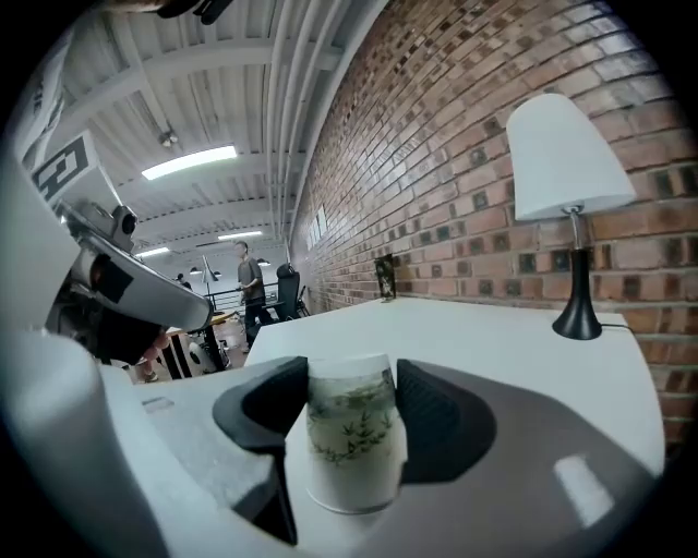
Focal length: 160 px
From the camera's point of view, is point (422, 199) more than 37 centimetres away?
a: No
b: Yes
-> b: Yes
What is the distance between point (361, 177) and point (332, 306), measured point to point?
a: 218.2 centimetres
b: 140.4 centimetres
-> b: 140.4 centimetres
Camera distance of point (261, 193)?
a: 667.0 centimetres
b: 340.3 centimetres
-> b: 340.3 centimetres
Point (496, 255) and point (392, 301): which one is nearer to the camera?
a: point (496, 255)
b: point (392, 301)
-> a: point (496, 255)
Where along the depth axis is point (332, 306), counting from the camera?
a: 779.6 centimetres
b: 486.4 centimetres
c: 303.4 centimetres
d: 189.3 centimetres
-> d: 189.3 centimetres
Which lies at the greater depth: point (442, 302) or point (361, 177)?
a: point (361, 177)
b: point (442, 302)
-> a: point (361, 177)
